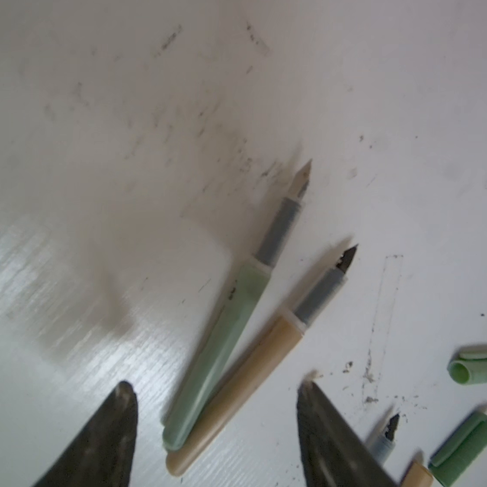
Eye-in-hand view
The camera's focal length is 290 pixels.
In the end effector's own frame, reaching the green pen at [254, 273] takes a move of 0.6 inches right, 0.8 inches up and 1.5 inches forward.
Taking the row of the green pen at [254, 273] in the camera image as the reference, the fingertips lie below it.
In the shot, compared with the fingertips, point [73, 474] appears lower.
